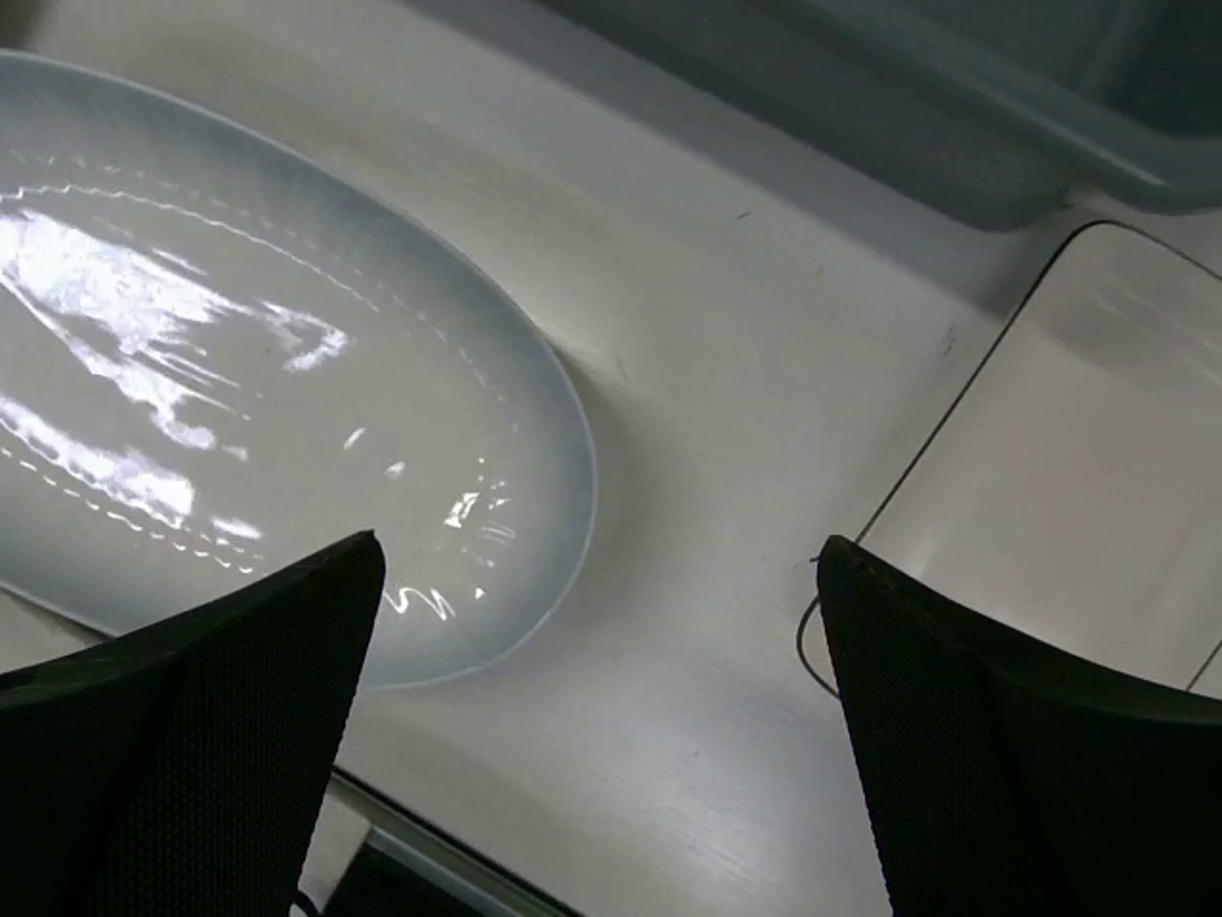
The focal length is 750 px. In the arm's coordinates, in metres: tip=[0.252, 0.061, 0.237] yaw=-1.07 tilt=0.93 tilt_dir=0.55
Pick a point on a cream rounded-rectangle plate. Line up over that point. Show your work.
Cream rounded-rectangle plate: pixel (1070, 480)
Going straight down, the gripper lands at: (649, 519)
Gap right in the image ≈ 0.202 m
Gap up in the image ≈ 0.018 m
Image right, in the arm's axes = (cos(yaw), sin(yaw)) = (cos(-1.07), sin(-1.07)) = (0.480, -0.877)
Image up, in the arm's axes = (-sin(yaw), cos(yaw)) = (0.877, 0.480)
Move = gap right × image right + gap up × image up = 0.202 × (0.480, -0.877) + 0.018 × (0.877, 0.480) = (0.113, -0.169) m
Goal = tip + move = (0.252, 0.061) + (0.113, -0.169) = (0.365, -0.108) m
Length of the move = √(0.113² + (-0.169)²) = 0.203 m
Lined up to begin with (within 0.02 m)? 0.203 ≥ 0.02, so no
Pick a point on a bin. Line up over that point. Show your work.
Bin: pixel (955, 98)
Going straight down, the gripper lands at: (649, 519)
Gap right in the image ≈ 0.099 m
Gap up in the image ≈ 0.129 m
Image right, in the arm's axes = (cos(yaw), sin(yaw)) = (cos(-1.07), sin(-1.07)) = (0.480, -0.877)
Image up, in the arm's axes = (-sin(yaw), cos(yaw)) = (0.877, 0.480)
Move = gap right × image right + gap up × image up = 0.099 × (0.480, -0.877) + 0.129 × (0.877, 0.480) = (0.161, -0.025) m
Goal = tip + move = (0.252, 0.061) + (0.161, -0.025) = (0.413, 0.036) m
Length of the move = √(0.161² + (-0.025)²) = 0.163 m
Lined up to begin with (within 0.02 m)? 0.163 ≥ 0.02, so no
